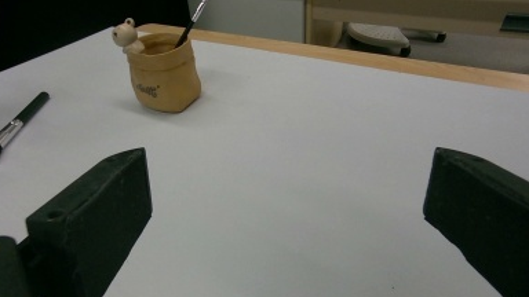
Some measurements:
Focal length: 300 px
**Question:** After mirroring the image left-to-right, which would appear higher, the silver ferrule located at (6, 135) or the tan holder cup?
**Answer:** The tan holder cup

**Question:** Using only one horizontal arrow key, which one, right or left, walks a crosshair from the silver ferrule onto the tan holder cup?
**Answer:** Right

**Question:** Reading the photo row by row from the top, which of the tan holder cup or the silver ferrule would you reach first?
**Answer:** The tan holder cup

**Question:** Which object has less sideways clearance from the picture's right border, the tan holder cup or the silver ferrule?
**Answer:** The tan holder cup

